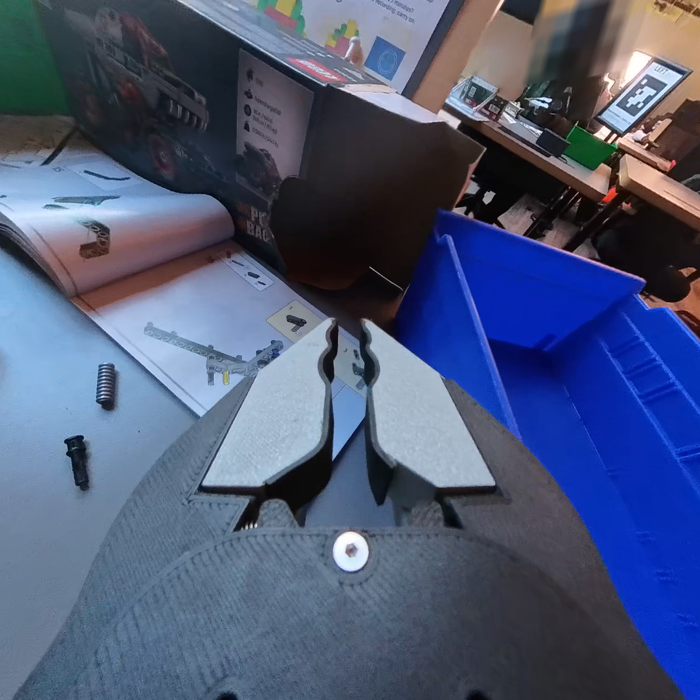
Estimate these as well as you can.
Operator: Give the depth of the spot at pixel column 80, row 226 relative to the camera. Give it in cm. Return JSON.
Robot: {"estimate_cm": 18.0}
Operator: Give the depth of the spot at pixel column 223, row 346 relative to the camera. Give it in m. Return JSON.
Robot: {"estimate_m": 0.207}
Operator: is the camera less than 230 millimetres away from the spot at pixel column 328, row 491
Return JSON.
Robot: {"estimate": true}
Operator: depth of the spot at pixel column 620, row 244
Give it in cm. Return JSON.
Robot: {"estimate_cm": 163.7}
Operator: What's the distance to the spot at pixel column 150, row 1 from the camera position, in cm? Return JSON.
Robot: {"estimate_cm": 18.1}
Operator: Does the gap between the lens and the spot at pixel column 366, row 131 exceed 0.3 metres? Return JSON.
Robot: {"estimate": false}
